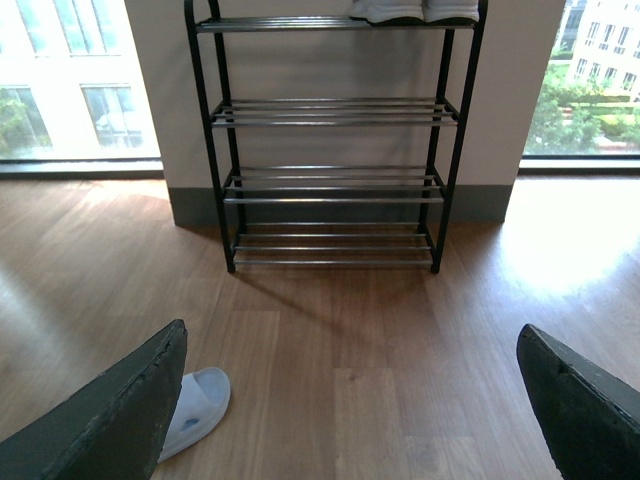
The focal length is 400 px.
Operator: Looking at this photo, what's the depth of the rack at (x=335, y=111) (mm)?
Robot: 952 mm
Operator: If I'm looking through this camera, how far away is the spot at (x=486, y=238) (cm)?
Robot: 108.9 cm
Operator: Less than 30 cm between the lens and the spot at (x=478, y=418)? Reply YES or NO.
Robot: NO
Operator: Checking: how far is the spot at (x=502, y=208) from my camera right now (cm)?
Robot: 113.3 cm
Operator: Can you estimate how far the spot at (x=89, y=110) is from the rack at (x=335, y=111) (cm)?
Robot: 88.0 cm
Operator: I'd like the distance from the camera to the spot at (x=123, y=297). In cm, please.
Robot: 88.1 cm
